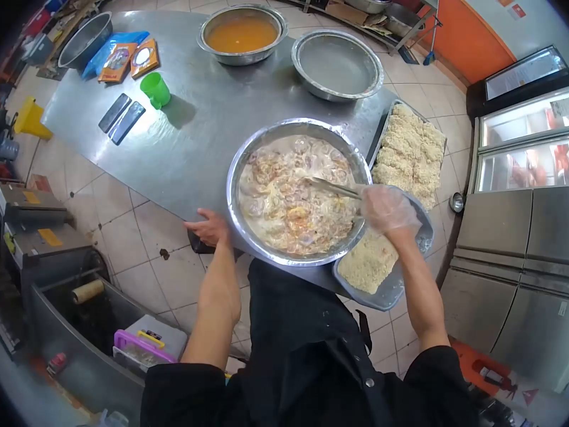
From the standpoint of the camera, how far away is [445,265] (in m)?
1.61

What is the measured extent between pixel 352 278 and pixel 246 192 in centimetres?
41.0

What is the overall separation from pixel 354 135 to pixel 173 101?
0.66 m

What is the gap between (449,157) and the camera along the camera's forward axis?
6.008 feet

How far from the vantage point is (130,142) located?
2.029ft

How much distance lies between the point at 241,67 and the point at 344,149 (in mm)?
506

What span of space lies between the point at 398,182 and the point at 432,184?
5.78 inches

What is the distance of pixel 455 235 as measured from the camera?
1.64 m

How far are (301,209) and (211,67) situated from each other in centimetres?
63.2

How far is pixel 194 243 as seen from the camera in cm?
95.0

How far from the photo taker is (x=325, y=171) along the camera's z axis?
0.61 meters

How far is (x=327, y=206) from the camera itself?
1.939 ft

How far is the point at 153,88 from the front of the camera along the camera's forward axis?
50.4 cm

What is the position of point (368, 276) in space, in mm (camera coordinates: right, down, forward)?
(275, 206, 661)

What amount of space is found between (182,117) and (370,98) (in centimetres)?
69.6

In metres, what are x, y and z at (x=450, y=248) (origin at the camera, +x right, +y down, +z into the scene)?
(1.609, 0.325, 1.652)

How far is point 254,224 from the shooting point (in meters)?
0.58

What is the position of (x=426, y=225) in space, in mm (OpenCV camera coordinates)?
(470, 36, 615)
